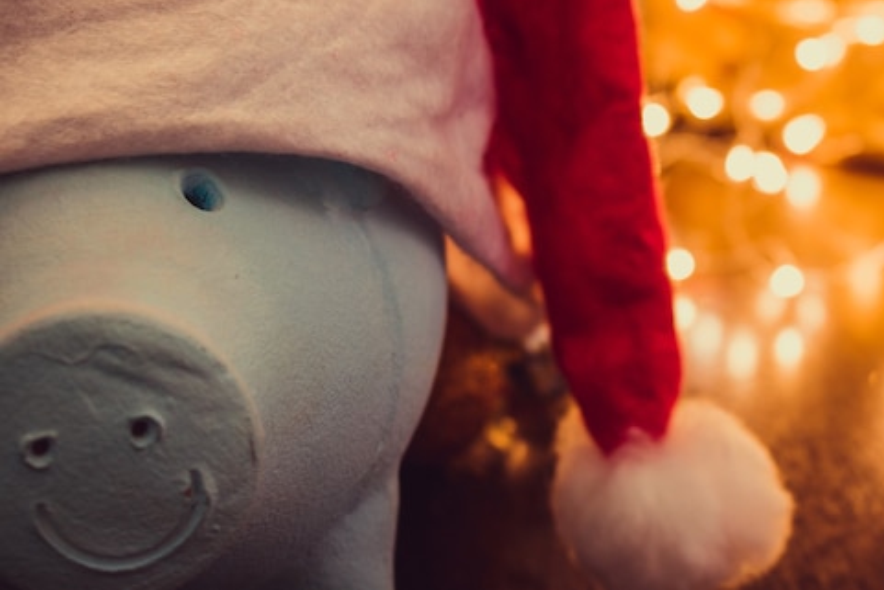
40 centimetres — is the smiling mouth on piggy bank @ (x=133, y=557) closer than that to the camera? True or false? True.
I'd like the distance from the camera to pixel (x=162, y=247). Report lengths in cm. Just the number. 27.0
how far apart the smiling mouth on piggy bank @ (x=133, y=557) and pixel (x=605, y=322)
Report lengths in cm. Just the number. 9.4
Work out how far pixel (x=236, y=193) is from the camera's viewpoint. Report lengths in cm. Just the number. 28.1
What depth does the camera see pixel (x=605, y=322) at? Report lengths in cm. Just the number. 31.8
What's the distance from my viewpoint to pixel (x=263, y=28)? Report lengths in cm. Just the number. 27.8
